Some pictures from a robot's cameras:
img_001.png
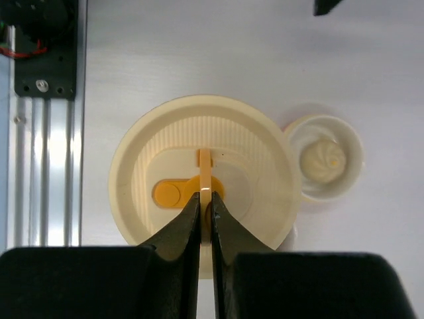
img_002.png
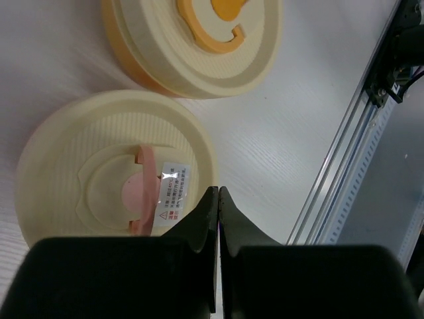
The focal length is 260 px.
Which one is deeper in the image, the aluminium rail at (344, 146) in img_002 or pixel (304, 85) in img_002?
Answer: aluminium rail at (344, 146) in img_002
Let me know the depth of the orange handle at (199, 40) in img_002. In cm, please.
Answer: 14.8
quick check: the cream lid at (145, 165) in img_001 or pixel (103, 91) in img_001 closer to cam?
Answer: cream lid at (145, 165) in img_001
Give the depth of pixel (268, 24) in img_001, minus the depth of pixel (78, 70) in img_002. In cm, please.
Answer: 19.2
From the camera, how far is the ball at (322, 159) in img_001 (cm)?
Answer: 33.0
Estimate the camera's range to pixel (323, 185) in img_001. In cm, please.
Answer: 34.4
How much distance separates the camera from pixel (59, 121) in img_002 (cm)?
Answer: 11.5
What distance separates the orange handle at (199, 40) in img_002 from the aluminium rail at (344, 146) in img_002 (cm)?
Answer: 33.8
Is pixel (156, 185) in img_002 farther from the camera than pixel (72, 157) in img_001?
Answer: Nope
